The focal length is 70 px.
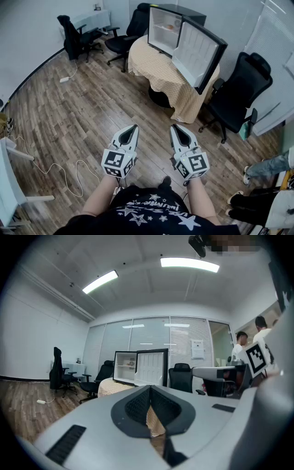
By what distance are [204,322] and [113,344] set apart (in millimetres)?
2729

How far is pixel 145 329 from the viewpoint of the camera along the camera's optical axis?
1862 mm

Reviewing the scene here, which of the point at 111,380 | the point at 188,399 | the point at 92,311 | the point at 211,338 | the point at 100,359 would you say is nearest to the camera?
the point at 188,399

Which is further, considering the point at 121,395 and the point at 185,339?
the point at 185,339

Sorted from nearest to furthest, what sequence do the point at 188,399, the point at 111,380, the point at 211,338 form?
the point at 188,399
the point at 111,380
the point at 211,338

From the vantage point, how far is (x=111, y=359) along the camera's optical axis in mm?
1902

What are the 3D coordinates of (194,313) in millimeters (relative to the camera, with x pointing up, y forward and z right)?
(1115, 1639, 1331)

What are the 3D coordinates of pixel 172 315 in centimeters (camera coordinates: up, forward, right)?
(103.0, 175.5, 68.7)

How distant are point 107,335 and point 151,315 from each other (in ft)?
5.167

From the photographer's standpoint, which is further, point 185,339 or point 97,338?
point 97,338

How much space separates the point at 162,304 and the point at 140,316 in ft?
2.646

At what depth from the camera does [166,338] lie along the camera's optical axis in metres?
1.692

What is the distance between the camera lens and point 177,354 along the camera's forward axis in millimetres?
1566

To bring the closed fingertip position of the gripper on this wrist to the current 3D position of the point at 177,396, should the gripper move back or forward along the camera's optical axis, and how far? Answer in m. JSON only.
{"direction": "back", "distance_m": 0.042}

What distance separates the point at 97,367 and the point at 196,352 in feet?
9.580

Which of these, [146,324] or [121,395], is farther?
[146,324]

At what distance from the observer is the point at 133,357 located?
116.5cm

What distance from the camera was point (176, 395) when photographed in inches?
2.85

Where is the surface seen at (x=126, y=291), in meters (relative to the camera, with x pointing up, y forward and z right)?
(2.341, 2.112, -0.824)

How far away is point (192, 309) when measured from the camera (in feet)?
5.464

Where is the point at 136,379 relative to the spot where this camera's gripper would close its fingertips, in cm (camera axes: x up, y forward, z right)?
(-26.9, 66.2, -14.5)

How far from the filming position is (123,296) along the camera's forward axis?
7.642 feet

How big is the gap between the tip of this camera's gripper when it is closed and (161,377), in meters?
0.557

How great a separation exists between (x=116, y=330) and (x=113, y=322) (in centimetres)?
41.0

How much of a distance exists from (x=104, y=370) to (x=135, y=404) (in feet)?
6.517

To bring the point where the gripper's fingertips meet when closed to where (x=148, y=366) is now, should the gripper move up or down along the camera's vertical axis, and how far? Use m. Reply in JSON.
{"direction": "down", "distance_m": 0.106}

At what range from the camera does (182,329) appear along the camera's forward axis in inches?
64.83
